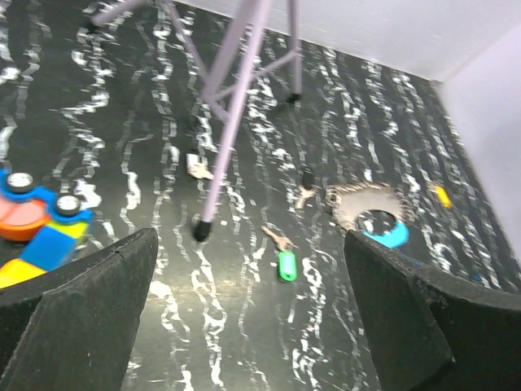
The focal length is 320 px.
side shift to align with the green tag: Right 48 mm.
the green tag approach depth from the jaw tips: 146 mm.
